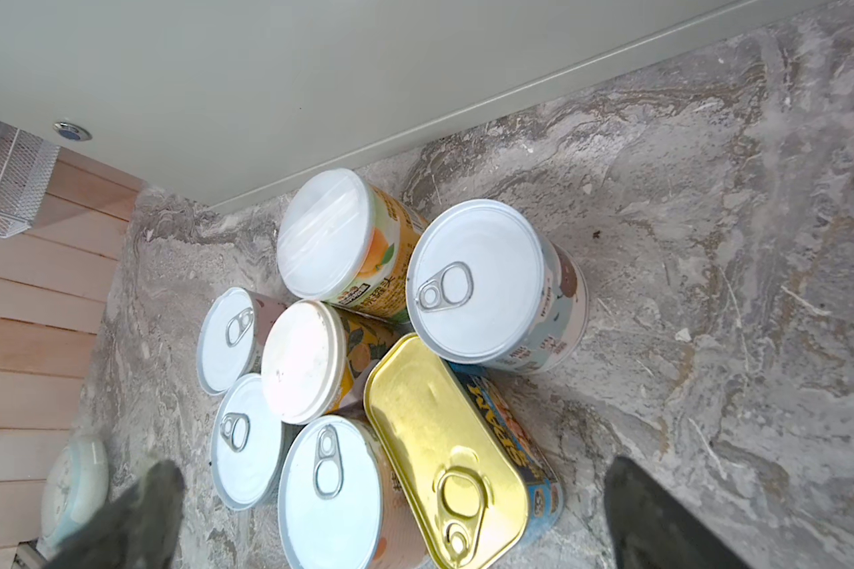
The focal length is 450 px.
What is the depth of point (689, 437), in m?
0.19
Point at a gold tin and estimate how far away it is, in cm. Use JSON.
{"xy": [480, 481], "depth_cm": 19.6}
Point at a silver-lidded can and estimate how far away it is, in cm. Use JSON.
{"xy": [253, 437], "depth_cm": 28.3}
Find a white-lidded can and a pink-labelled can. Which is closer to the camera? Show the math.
White-lidded can: pixel (497, 304), depth ~ 20.4 cm
Pink-labelled can: pixel (240, 320), depth ~ 33.3 cm
Depths: 20.4 < 33.3
Closer to the camera: white-lidded can
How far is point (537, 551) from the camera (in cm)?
21.6
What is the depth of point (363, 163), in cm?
38.5
